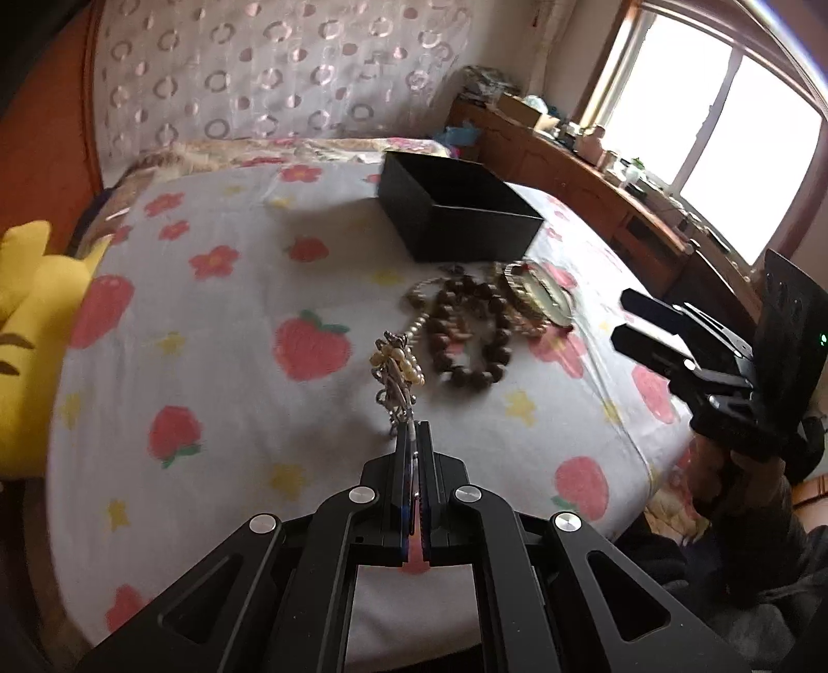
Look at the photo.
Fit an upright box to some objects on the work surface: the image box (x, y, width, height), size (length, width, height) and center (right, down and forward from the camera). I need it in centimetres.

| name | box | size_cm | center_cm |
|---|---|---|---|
| brown wooden bead bracelet | [424, 275, 88, 115] | [9.1, 6.1, 1.6] | [3.9, -0.5, 22.0] |

